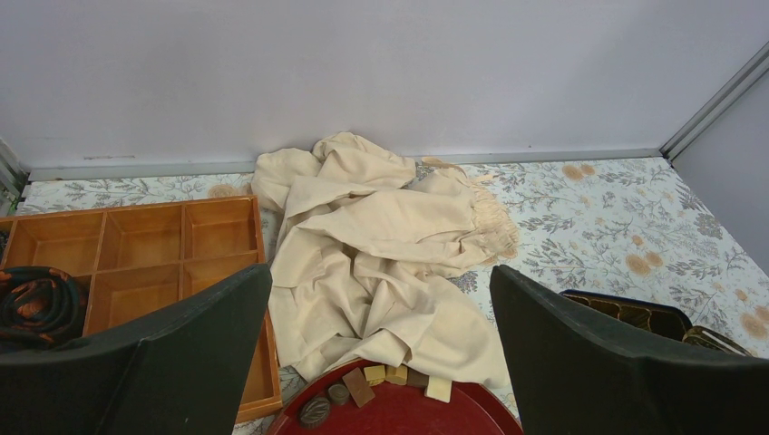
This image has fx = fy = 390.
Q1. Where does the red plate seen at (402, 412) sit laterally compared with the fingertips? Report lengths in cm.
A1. right: 1.9 centimetres

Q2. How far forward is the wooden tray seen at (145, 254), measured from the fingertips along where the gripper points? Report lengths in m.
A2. around 0.193 metres

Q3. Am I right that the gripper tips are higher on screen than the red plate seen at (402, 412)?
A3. yes

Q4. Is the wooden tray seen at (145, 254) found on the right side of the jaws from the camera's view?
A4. no

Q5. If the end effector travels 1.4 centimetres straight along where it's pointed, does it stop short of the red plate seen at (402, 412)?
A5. yes

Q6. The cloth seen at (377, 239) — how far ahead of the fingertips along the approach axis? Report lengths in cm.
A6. around 21.4 centimetres

